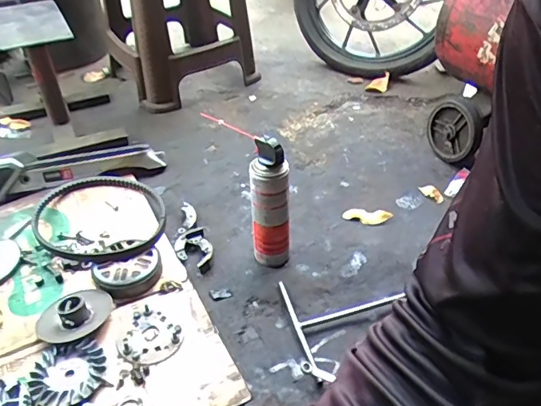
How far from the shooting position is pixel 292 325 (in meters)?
0.82

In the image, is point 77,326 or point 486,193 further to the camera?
point 77,326

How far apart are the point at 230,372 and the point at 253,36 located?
1.03 metres

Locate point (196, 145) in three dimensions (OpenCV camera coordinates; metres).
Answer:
(-0.176, -0.137, 1.184)

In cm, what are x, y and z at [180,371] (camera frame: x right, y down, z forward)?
(-13.3, 25.0, 73.5)

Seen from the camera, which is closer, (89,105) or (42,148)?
(42,148)

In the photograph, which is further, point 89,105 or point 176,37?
point 176,37

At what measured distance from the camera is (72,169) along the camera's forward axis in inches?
42.48

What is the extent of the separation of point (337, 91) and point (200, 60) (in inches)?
14.96

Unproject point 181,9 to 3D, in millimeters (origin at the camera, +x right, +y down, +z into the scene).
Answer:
(-270, -591, 1508)

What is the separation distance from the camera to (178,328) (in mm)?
787

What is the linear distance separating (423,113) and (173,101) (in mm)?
649

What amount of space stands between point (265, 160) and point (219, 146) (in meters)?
0.42

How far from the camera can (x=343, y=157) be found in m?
1.16

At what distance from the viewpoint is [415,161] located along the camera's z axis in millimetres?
1135

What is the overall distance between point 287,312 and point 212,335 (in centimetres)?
13.1

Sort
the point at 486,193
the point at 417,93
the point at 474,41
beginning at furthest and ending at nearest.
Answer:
the point at 417,93 → the point at 474,41 → the point at 486,193

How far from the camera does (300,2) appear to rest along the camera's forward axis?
54.68 inches

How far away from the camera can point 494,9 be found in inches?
37.61

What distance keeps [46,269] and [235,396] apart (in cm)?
43.1

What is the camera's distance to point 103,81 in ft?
4.85

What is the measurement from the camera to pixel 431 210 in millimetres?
1006

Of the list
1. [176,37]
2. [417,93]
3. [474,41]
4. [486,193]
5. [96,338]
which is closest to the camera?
[486,193]
